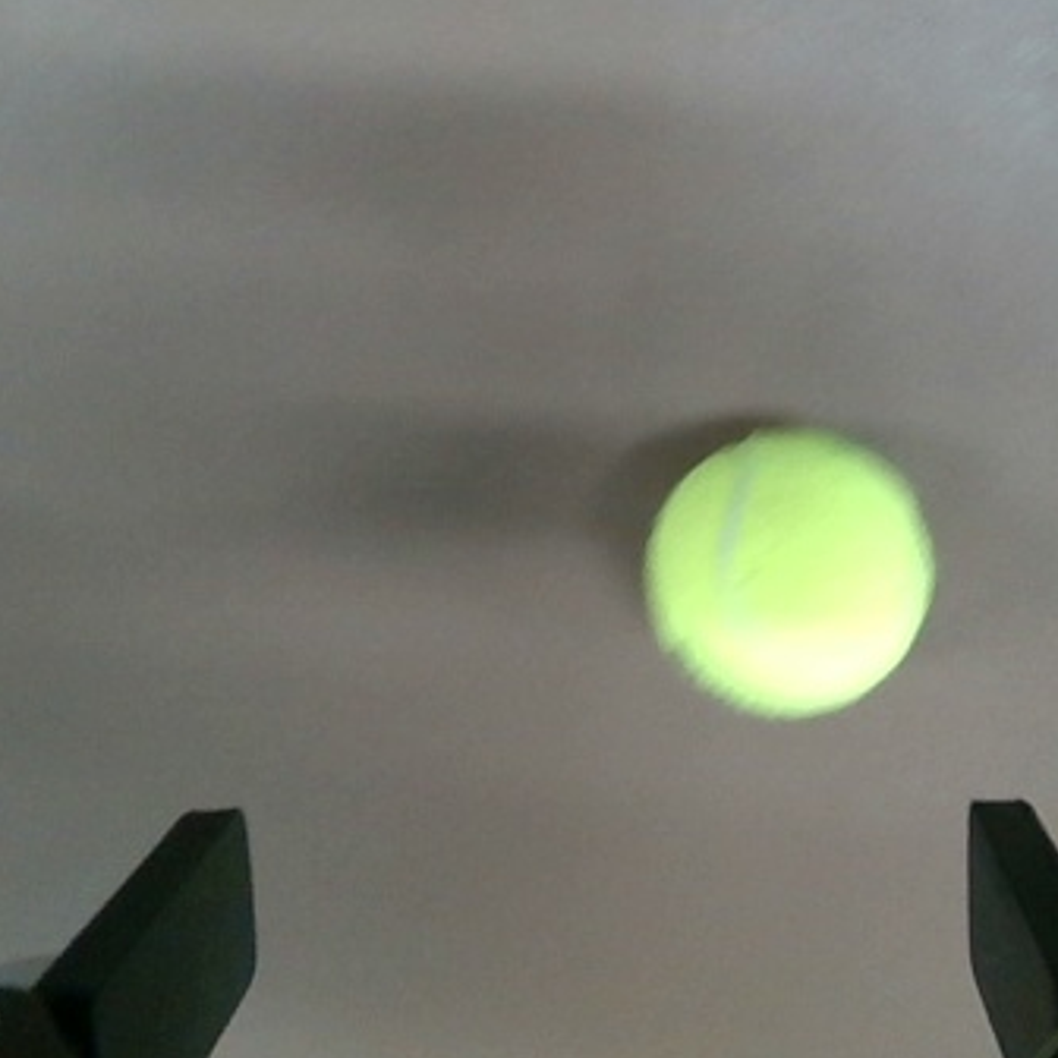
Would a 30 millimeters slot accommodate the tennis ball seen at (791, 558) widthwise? No
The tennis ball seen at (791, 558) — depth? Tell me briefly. The tennis ball seen at (791, 558) has a depth from the camera of 10.7 inches.
